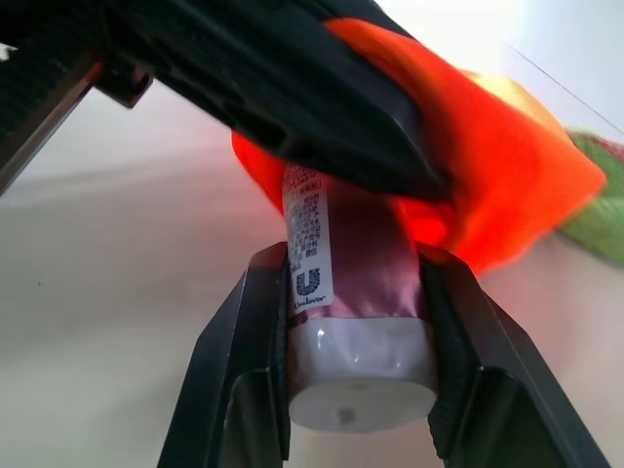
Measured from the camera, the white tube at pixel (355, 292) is 3 in away.
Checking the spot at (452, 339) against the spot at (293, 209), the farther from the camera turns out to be the spot at (293, 209).
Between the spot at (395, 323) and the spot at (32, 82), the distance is 3 in.
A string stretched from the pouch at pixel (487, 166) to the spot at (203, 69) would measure 2 in.
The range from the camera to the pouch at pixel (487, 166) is 3 in.
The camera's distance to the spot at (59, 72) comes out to 3 in.
